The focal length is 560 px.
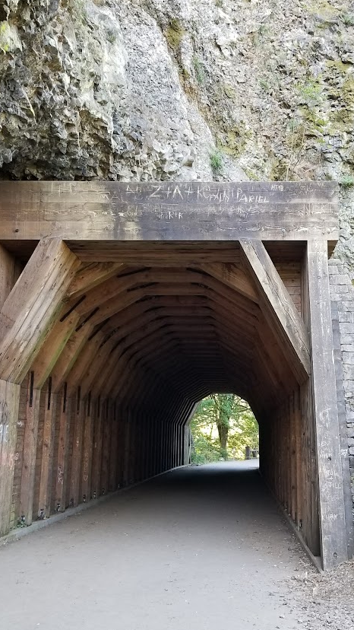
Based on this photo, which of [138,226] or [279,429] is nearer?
[138,226]

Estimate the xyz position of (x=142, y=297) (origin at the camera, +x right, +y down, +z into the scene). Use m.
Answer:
(-0.66, -0.33, 10.87)

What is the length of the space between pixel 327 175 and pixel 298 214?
5.50m

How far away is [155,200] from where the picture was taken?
24.8 ft

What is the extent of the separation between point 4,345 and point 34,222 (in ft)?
5.47

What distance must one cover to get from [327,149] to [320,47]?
8.72ft

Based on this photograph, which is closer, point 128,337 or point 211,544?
point 211,544

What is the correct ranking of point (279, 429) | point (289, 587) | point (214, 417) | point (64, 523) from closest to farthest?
point (289, 587) → point (64, 523) → point (279, 429) → point (214, 417)

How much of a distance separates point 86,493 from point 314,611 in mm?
7091

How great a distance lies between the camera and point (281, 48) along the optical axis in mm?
13309

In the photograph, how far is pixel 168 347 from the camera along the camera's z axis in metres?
15.0

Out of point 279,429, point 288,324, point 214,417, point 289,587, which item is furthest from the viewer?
point 214,417

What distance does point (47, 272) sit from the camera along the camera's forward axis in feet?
24.3

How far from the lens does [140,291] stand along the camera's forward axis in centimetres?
1024

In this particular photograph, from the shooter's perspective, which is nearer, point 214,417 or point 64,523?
point 64,523

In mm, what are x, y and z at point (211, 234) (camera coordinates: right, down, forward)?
(460, -1059, 7453)

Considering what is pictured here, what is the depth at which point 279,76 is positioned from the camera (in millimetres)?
13205

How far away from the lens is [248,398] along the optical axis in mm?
20282

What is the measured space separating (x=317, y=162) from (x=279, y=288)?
20.6 ft

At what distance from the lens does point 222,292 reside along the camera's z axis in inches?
372

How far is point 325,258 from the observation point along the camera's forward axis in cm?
737

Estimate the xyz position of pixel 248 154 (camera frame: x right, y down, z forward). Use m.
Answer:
(1.59, -3.59, 12.55)

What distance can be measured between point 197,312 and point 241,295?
311 centimetres
